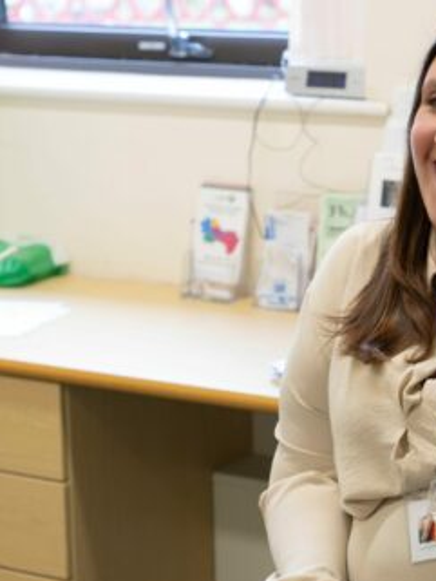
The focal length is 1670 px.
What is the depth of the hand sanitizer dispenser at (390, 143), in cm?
278.1
